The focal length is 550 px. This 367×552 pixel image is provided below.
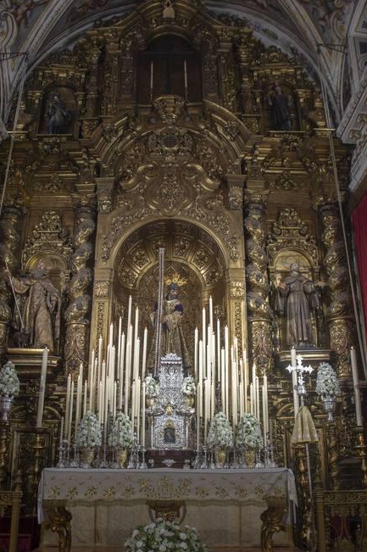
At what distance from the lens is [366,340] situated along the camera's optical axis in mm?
11134

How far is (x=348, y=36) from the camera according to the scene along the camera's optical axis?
12.9m

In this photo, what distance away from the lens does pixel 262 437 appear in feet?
30.5

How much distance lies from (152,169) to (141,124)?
3.67 ft

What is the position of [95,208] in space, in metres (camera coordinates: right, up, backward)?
(-1.98, 1.51, -12.47)

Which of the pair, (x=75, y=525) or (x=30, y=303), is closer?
(x=75, y=525)

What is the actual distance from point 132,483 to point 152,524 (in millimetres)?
1154

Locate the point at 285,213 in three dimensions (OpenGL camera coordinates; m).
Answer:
(2.29, 1.40, -12.67)

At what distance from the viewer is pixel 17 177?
494 inches

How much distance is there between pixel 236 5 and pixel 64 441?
38.4 ft

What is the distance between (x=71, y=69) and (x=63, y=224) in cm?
439

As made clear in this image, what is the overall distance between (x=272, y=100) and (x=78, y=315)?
286 inches

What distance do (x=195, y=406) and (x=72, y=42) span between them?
33.5 feet

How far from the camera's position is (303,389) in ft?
27.8

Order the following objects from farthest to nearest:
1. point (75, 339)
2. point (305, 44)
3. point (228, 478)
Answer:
point (305, 44)
point (75, 339)
point (228, 478)

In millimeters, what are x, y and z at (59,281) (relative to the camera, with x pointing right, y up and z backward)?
(-2692, -115, -11979)

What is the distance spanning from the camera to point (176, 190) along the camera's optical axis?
12.7 metres

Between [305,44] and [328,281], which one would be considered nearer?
[328,281]

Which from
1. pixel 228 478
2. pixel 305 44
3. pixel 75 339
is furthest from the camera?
pixel 305 44

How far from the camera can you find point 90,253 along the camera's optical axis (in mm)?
11870

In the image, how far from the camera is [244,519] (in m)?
7.02

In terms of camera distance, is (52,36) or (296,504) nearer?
(296,504)

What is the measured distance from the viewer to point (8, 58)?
527 inches
